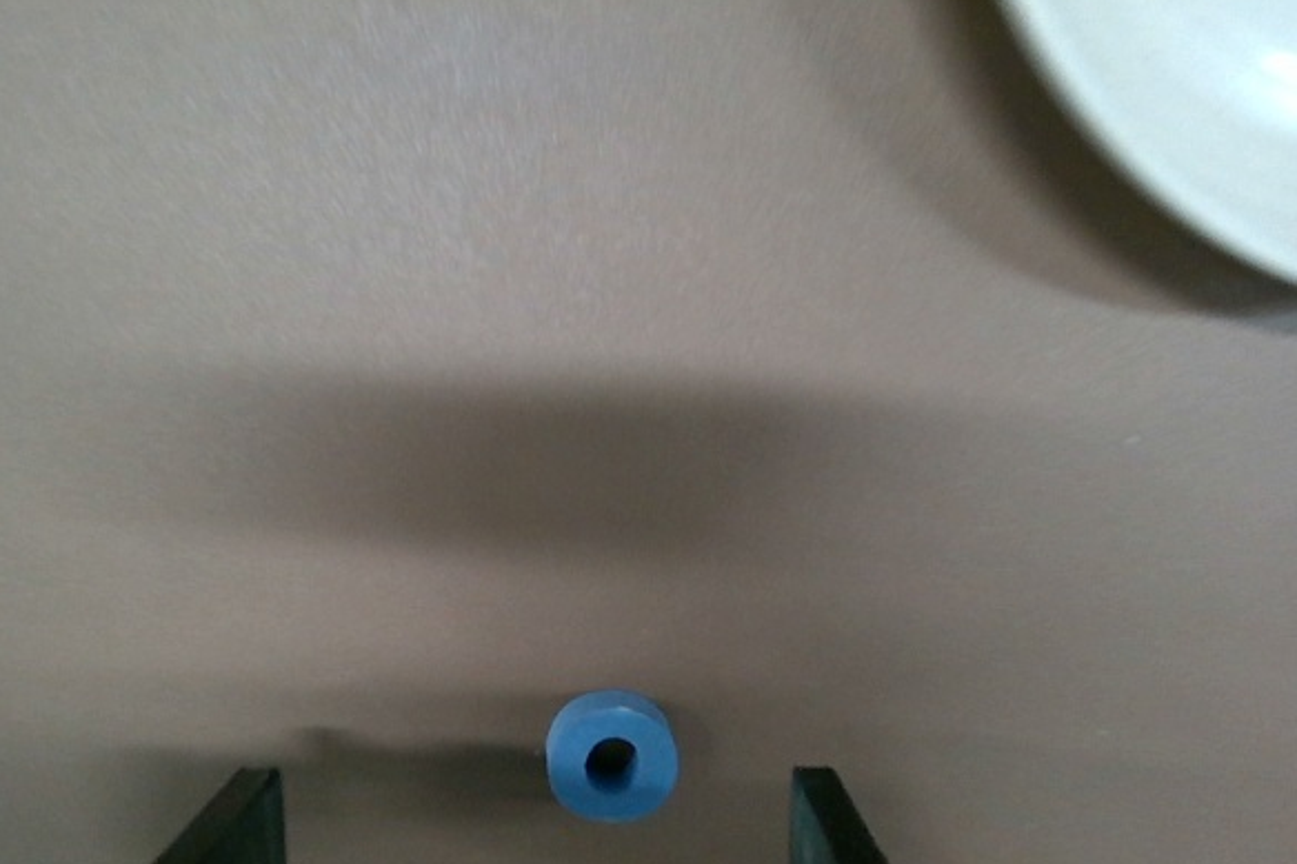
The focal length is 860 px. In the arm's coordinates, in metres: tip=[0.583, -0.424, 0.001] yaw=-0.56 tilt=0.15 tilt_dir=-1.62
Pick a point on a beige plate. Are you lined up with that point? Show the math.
Beige plate: pixel (1184, 96)
Spot straight below the gripper: (539, 782)
Offset right in the picture ≈ 0.118 m
Offset up in the picture ≈ 0.125 m
Picture right, in the arm's axes = (cos(yaw), sin(yaw)) = (cos(-0.56), sin(-0.56)) = (0.847, -0.531)
Picture up, in the arm's axes = (-sin(yaw), cos(yaw)) = (0.531, 0.847)
Move = offset right · picture right + offset up · picture up = 0.118 · (0.847, -0.531) + 0.125 · (0.531, 0.847) = (0.166, 0.043) m
Goal = tip + move = (0.583, -0.424) + (0.166, 0.043) = (0.749, -0.381) m
Length of the move = √(0.166² + 0.043²) = 0.171 m
Lined up (within 0.02 m)? 0.171 ≥ 0.02, so no
